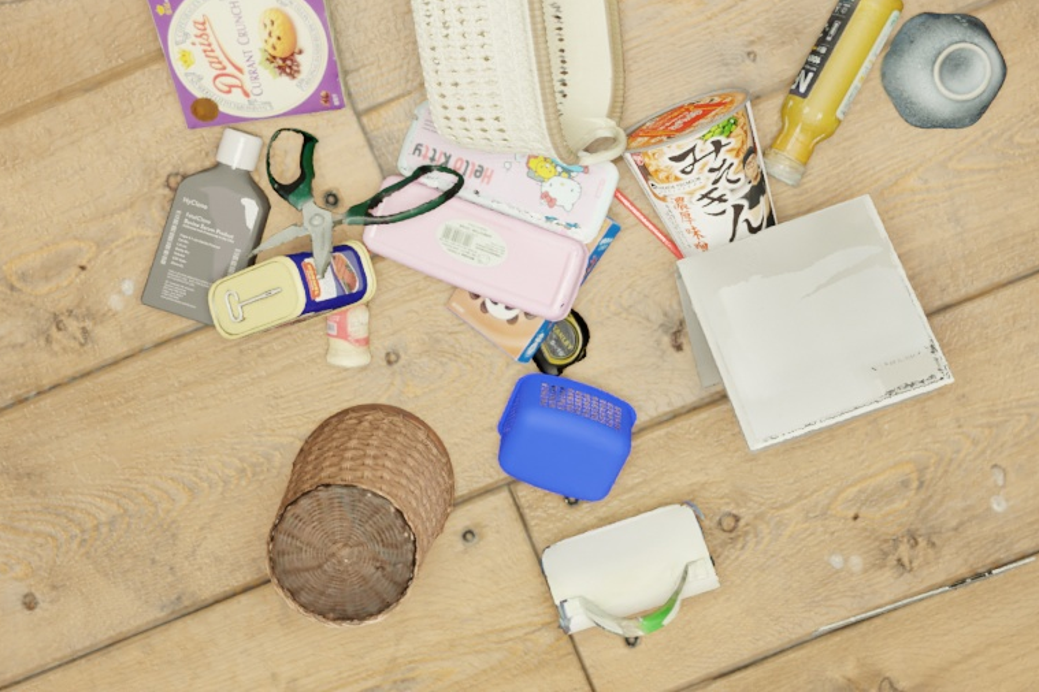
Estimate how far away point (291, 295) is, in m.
1.06
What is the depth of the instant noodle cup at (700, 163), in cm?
109.4
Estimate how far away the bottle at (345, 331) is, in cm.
113.9
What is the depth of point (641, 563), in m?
1.05
